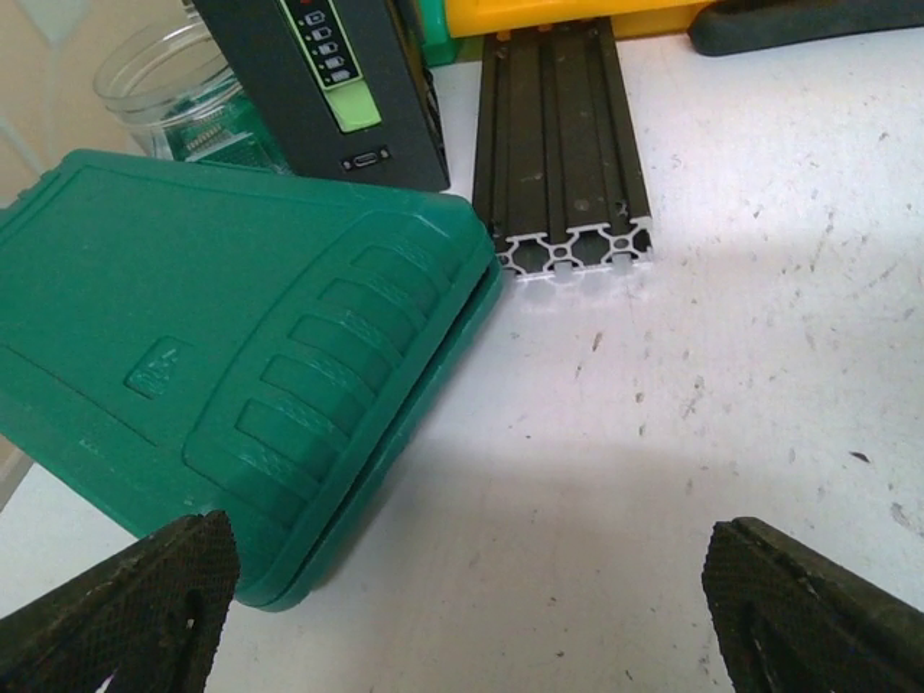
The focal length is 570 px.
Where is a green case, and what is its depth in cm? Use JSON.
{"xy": [217, 376], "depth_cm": 14.5}
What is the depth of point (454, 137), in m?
0.261
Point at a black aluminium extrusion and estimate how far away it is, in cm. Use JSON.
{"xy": [556, 145], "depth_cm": 21.1}
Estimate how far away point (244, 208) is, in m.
0.188
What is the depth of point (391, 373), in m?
0.147
